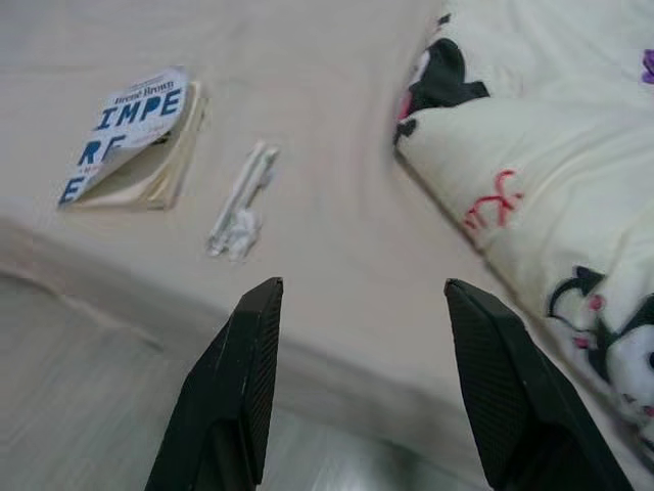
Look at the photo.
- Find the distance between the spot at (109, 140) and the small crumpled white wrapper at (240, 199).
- 20.8 centimeters
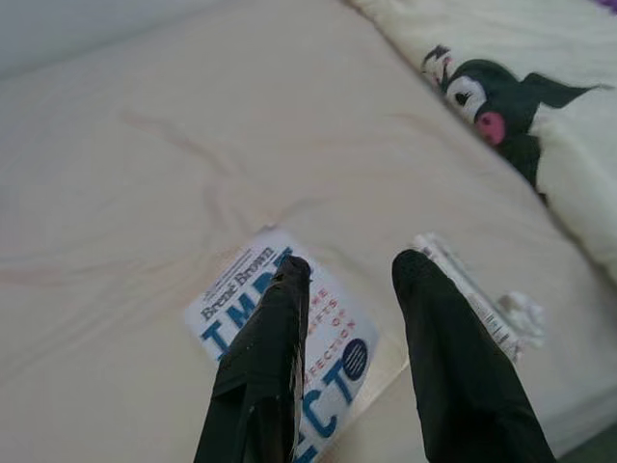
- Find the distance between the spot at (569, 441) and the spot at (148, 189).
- 54.6 centimeters
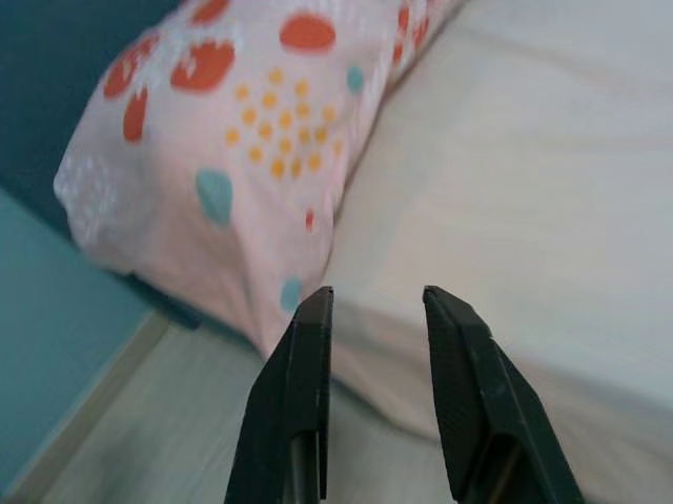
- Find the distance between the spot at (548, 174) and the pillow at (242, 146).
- 28.5 centimeters
